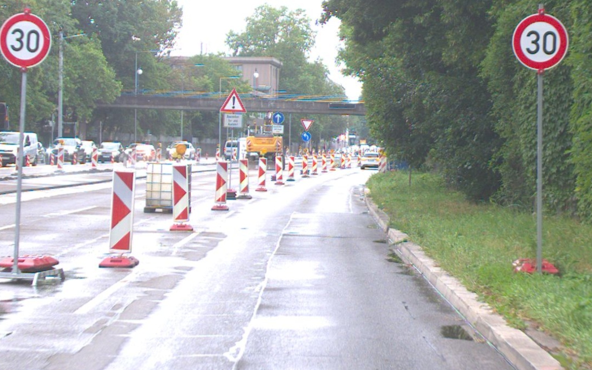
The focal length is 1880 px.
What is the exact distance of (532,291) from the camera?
17.4 m

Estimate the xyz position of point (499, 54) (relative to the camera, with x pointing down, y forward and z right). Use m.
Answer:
(-2.78, 40.42, 4.38)

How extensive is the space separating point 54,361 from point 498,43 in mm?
26895

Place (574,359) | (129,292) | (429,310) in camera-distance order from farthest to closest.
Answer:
1. (129,292)
2. (429,310)
3. (574,359)

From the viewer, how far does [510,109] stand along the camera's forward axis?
4261cm

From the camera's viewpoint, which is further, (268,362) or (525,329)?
(525,329)

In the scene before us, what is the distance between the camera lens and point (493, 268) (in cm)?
2131

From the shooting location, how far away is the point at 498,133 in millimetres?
43629

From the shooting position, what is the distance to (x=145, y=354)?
47.3 feet

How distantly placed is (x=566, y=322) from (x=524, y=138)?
881 inches

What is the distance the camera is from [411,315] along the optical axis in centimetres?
1819

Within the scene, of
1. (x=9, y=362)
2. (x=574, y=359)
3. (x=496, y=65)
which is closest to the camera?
(x=574, y=359)

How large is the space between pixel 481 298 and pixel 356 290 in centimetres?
275

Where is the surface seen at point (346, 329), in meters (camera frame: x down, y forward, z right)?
(1.24, 16.31, 0.44)

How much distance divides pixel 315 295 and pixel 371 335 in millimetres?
4446

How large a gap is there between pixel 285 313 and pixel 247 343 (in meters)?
2.66

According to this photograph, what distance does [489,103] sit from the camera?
44379mm

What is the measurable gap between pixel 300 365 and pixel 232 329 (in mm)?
2777

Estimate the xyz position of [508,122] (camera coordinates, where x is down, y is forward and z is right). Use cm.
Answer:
(-140, 4262, 481)

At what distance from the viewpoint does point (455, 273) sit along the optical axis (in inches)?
881

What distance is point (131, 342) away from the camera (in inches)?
594

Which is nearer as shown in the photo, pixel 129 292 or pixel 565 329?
pixel 565 329
